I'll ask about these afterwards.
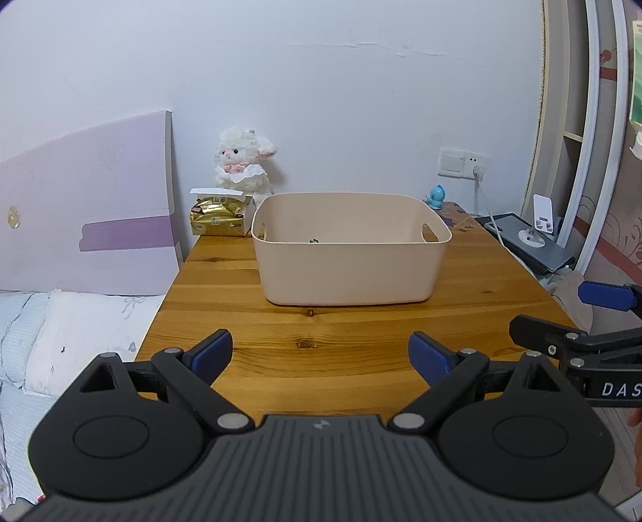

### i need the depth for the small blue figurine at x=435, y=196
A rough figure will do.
0.83 m

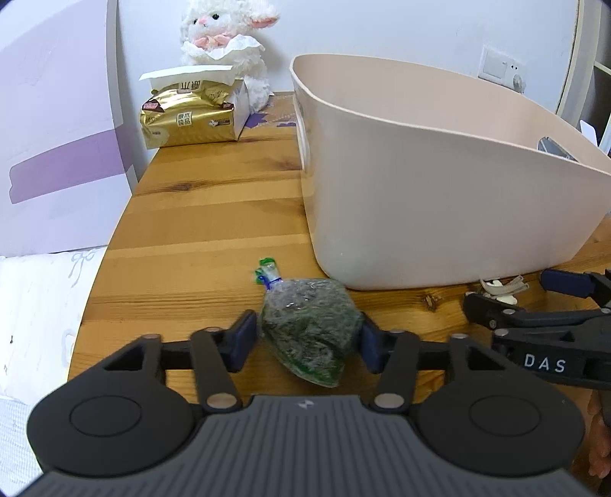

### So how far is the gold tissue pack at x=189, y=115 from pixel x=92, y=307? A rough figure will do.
0.26 m

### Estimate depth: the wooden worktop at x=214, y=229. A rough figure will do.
0.23 m

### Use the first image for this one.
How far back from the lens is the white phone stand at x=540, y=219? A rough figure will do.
0.71 m

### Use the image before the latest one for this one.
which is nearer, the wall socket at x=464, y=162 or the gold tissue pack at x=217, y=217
the gold tissue pack

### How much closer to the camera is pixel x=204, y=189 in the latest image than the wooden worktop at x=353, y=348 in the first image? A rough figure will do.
0.12 m

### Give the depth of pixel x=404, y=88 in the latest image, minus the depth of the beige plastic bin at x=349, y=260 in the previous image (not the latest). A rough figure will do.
-0.15 m

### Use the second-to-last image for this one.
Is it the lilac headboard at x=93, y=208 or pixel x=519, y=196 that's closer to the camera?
the lilac headboard at x=93, y=208

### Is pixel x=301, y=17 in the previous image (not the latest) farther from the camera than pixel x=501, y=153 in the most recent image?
yes

